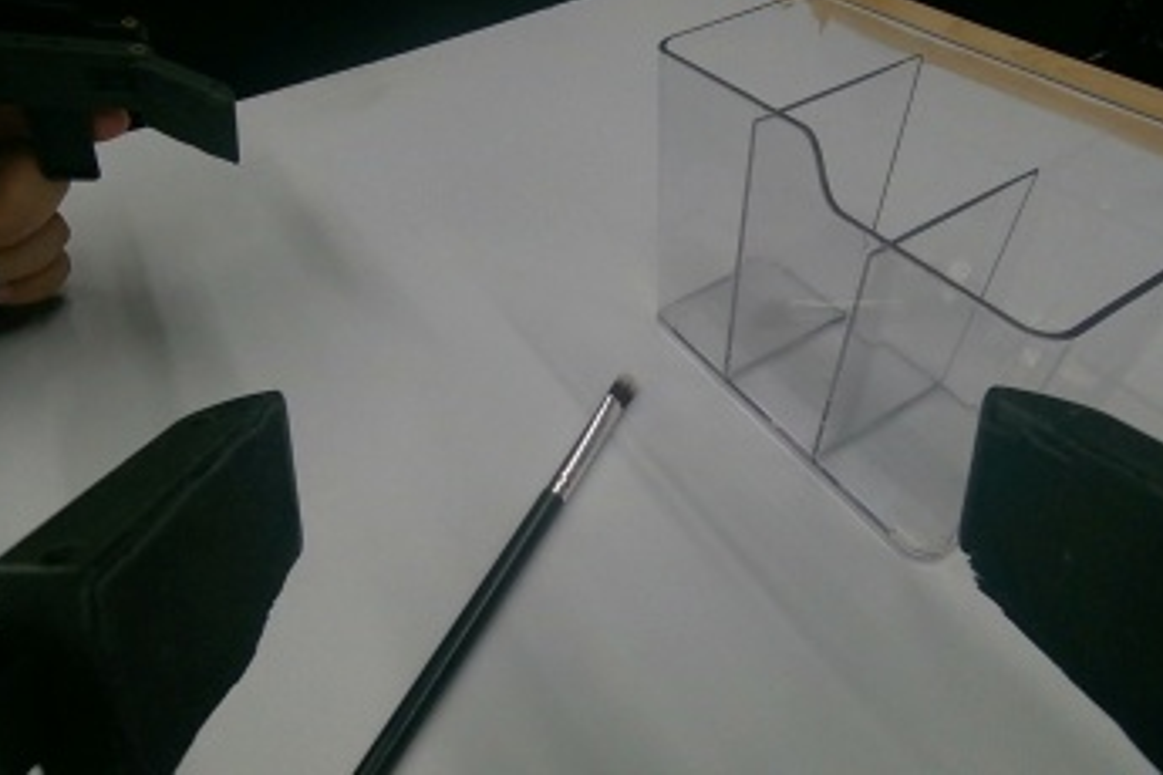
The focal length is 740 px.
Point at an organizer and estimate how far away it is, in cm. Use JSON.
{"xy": [942, 227], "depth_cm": 17.3}
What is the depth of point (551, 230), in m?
0.318
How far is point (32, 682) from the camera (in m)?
0.051
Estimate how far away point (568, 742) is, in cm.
17.6
